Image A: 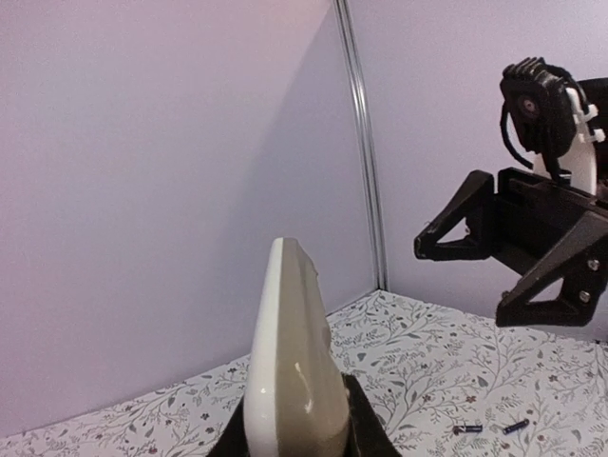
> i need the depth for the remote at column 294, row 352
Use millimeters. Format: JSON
{"result_mm": 67}
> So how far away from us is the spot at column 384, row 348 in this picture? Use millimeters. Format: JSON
{"result_mm": 635}
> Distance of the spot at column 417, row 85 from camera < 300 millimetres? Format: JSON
{"result": false}
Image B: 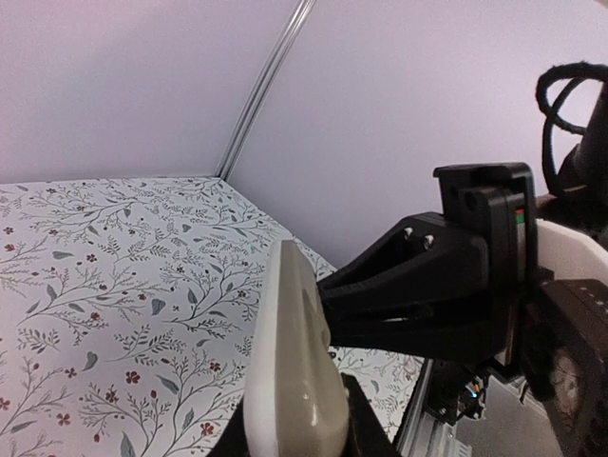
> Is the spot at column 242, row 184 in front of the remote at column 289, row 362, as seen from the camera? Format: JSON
{"result": false}
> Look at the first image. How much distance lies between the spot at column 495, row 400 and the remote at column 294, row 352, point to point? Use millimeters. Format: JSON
{"result_mm": 532}
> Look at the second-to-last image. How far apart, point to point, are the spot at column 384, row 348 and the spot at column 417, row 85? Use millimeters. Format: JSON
{"result_mm": 628}
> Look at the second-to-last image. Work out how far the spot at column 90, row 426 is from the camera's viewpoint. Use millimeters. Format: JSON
{"result_mm": 446}
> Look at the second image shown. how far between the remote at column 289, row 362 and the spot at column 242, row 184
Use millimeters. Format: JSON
{"result_mm": 902}
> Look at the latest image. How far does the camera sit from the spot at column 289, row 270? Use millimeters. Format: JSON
{"result_mm": 119}
